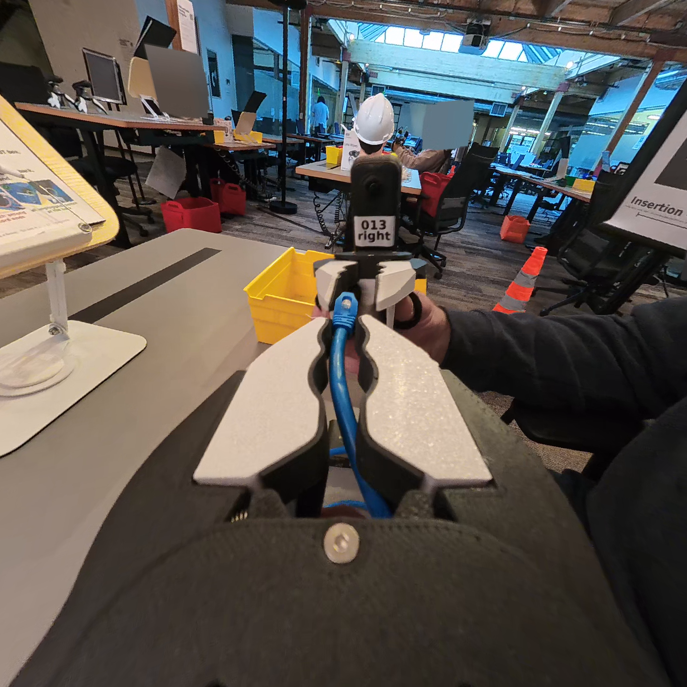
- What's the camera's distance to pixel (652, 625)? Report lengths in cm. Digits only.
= 21.7
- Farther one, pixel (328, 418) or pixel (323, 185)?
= pixel (323, 185)
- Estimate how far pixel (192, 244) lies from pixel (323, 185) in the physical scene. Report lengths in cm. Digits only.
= 133.7
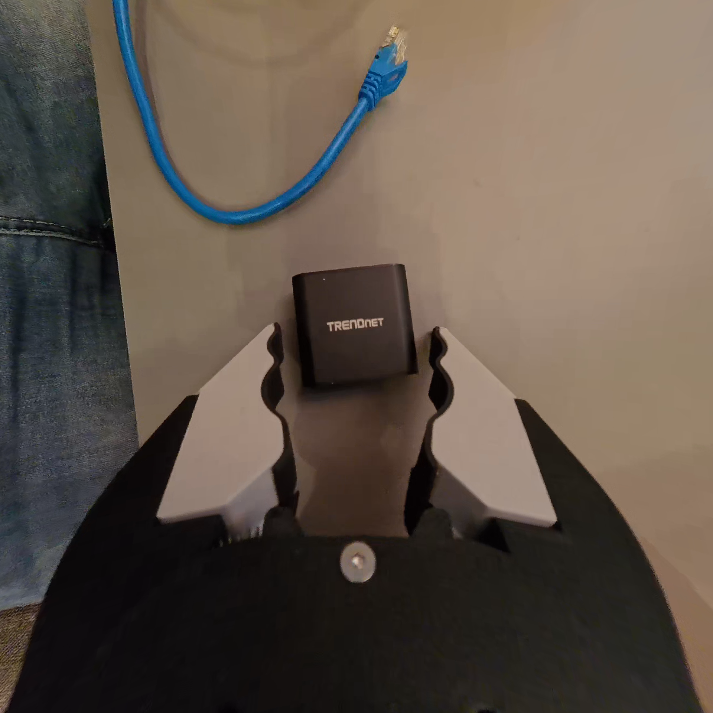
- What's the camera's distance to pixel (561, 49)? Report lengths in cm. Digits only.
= 16.4
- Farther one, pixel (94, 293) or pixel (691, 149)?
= pixel (94, 293)
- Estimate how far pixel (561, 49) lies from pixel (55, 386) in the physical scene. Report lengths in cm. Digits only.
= 35.0
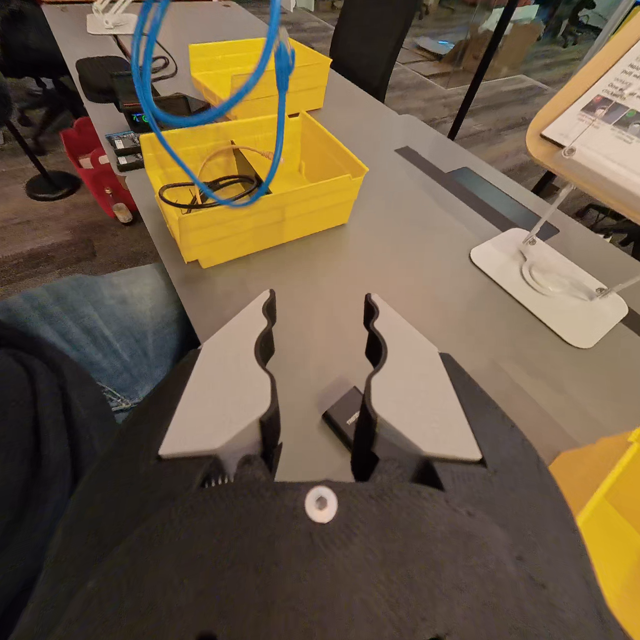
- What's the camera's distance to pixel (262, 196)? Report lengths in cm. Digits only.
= 34.9
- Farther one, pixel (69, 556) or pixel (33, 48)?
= pixel (33, 48)
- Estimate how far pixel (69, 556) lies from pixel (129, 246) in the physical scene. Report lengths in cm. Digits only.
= 160.2
